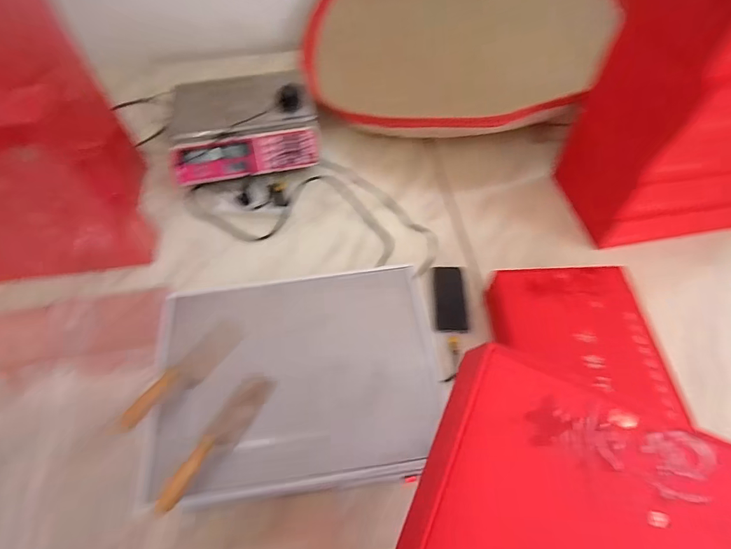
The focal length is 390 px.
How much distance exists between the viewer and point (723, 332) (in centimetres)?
74.5

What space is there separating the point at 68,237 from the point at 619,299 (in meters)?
1.058

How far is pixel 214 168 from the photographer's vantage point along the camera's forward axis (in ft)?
2.978

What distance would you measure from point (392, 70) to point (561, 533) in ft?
3.756

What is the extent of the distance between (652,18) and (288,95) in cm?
71.1

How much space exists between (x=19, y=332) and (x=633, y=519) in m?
0.972

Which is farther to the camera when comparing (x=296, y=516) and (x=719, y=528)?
(x=296, y=516)

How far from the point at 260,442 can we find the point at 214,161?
2.137 feet

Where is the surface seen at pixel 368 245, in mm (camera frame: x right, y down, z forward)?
(7, -67, 890)

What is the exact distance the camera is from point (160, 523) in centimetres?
59.8

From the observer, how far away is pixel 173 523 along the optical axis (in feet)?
1.977

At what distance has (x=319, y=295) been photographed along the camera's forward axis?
63.6 cm

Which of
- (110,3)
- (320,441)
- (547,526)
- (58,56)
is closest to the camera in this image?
(547,526)

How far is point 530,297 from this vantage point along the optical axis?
0.682 meters

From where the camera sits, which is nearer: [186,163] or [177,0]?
[186,163]

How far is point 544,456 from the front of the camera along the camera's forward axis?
0.315 meters

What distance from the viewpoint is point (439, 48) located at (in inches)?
43.27

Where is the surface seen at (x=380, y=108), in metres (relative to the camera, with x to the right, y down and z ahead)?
(0.043, -0.493, 1.162)

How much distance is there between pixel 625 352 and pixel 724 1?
0.494 metres

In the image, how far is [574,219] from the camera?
87.9cm

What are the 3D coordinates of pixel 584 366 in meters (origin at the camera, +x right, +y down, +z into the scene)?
(0.345, 0.144, 0.617)

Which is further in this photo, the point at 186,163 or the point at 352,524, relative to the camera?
the point at 186,163

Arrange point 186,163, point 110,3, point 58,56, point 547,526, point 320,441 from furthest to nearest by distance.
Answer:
point 110,3 > point 186,163 > point 58,56 > point 320,441 > point 547,526
